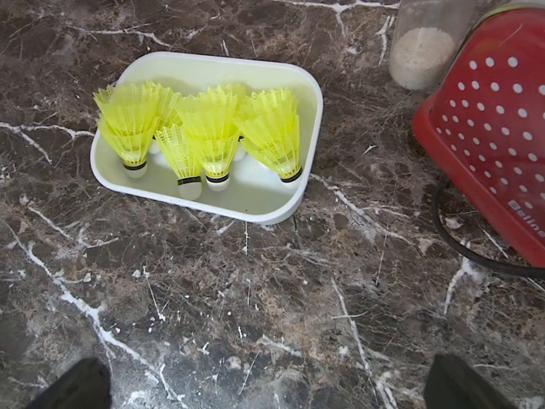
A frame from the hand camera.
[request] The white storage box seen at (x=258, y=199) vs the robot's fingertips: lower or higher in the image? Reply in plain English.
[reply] In the image, the white storage box seen at (x=258, y=199) appears higher than the robot's fingertips.
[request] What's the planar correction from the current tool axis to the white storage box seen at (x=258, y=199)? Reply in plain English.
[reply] The alignment correction needed for the white storage box seen at (x=258, y=199) in the tool frame is 0.014 m to the left and 0.105 m down.
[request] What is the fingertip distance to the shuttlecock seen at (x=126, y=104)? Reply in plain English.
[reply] The shuttlecock seen at (x=126, y=104) is located 0.350 m from the end effector's fingertips.
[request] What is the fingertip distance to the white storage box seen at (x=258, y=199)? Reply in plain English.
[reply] The white storage box is located 0.295 m from the end effector's fingertips.
